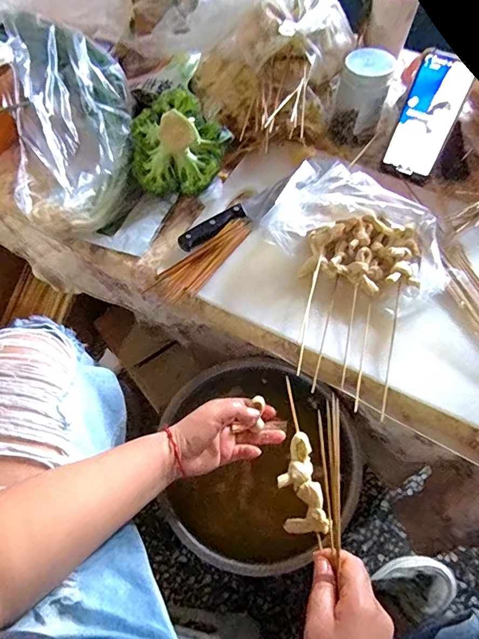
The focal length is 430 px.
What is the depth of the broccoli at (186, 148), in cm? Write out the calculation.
Endpoints: (181, 86), (181, 194)
Actual size ≈ 14.8 cm
Size in pixels = 194 − 86 = 108 px
Distance from the camera = focal length × actual size ÷ size in pixels = 430 × 14.8 ÷ 108 = 58.9 cm
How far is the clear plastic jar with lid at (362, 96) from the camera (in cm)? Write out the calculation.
Endpoints: (374, 48), (346, 145)
Actual size ≈ 15.2 cm
Size in pixels = √((374 − 346)² + (145 − 48)²) = 101 px
Distance from the camera = focal length × actual size ÷ size in pixels = 430 × 15.2 ÷ 101 = 64.7 cm
